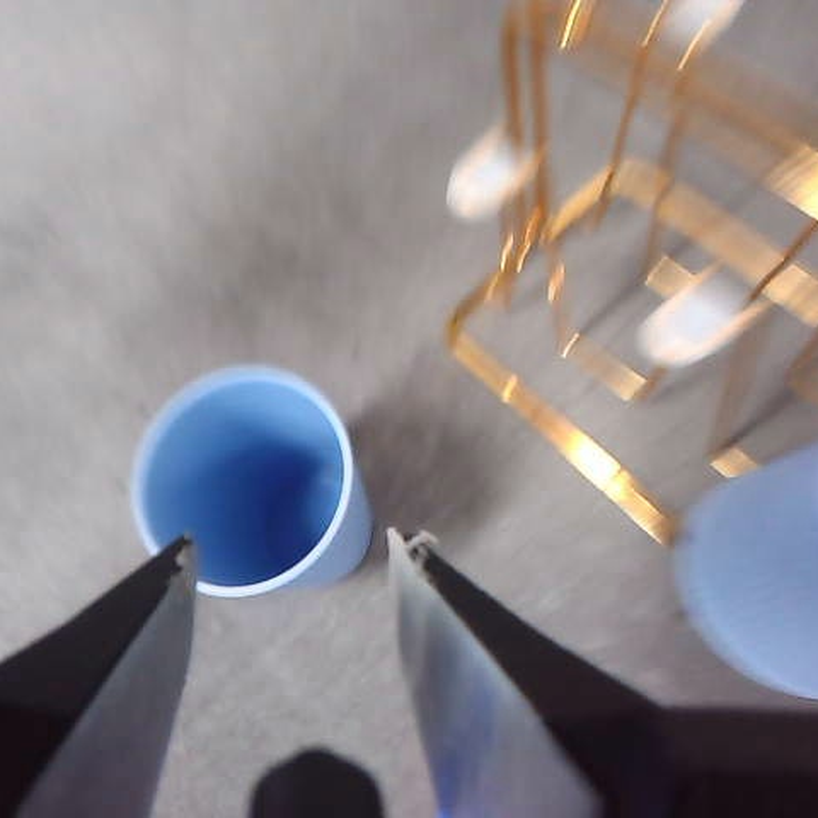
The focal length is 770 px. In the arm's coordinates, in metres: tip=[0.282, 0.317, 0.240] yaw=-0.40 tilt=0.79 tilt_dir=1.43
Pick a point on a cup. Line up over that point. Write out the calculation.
Cup: at (757, 549)
Going straight down, the gripper lands at: (426, 653)
Offset right in the image ≈ 0.109 m
Offset up in the image ≈ 0.023 m
Image right, in the arm's axes = (cos(yaw), sin(yaw)) = (cos(-0.40), sin(-0.40)) = (0.921, -0.389)
Image up, in the arm's axes = (-sin(yaw), cos(yaw)) = (0.389, 0.921)
Move = offset right · image right + offset up · image up = 0.109 · (0.921, -0.389) + 0.023 · (0.389, 0.921) = (0.109, -0.021) m
New position = tip + move = (0.282, 0.317) + (0.109, -0.021) = (0.391, 0.296) m
Length of the move = √(0.109² + (-0.021)²) = 0.111 m
Lined up before moving (within 0.02 m)? 0.111 ≥ 0.02, so no
